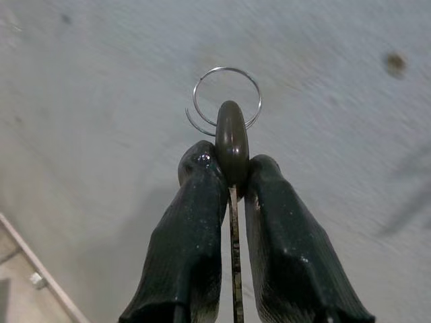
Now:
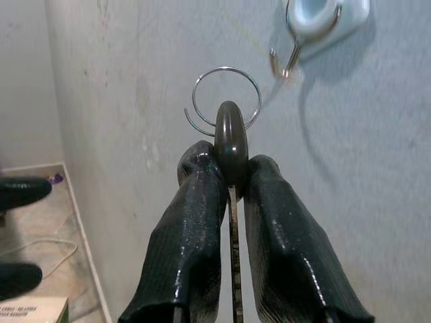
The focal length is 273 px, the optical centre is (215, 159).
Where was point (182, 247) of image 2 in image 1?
on the gripper
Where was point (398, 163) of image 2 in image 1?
out of view
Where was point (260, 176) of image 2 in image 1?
on the gripper
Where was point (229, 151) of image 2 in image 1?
moved
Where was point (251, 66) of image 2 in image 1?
out of view
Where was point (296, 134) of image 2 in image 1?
out of view
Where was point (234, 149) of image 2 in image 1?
moved
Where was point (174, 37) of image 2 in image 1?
out of view
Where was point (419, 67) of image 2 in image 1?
out of view
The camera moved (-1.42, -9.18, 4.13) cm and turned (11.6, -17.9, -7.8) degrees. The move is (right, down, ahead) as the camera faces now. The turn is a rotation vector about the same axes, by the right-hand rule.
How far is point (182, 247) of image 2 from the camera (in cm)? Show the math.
Same point in image 1: it moves with the camera, so can't triangulate
Depth by eye ≈ 5.7 cm
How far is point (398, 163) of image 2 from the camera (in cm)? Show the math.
Same point in image 1: out of view, so can't triangulate
Depth by eye ≈ 11.1 cm
